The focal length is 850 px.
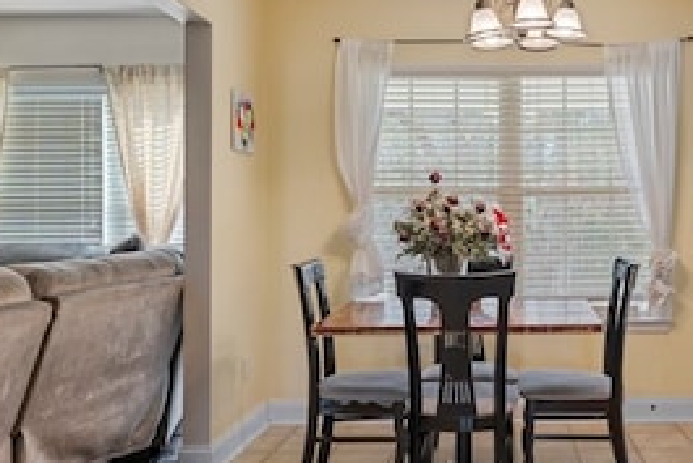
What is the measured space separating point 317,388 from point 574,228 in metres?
1.91

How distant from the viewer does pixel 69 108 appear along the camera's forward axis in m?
6.25

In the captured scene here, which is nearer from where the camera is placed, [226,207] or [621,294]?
[621,294]

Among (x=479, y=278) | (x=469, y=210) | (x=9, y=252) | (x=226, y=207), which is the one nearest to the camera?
(x=479, y=278)

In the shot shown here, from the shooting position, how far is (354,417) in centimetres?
360

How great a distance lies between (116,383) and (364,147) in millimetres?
1869

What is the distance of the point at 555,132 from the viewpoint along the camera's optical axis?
15.8 feet

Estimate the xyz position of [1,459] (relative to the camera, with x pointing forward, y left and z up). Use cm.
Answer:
(323, 115, -78)

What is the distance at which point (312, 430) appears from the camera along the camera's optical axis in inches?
146

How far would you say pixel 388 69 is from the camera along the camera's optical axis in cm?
492

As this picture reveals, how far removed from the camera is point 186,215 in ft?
13.6

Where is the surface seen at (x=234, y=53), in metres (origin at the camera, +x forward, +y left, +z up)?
(4.49, 0.55, 0.91)

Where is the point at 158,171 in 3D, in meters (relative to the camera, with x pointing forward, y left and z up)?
(6.03, 1.22, 0.41)

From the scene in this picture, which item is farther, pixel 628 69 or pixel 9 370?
pixel 628 69

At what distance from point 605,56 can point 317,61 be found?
1.68 meters

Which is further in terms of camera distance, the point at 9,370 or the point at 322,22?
the point at 322,22

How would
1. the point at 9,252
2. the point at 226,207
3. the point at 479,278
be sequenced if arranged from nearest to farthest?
the point at 479,278
the point at 226,207
the point at 9,252

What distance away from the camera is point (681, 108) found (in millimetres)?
4663

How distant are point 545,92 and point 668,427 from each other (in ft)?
6.70

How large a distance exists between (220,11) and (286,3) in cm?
84

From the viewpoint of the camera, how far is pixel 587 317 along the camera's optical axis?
3296 millimetres

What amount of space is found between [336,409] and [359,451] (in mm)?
906

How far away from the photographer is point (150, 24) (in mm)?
6196
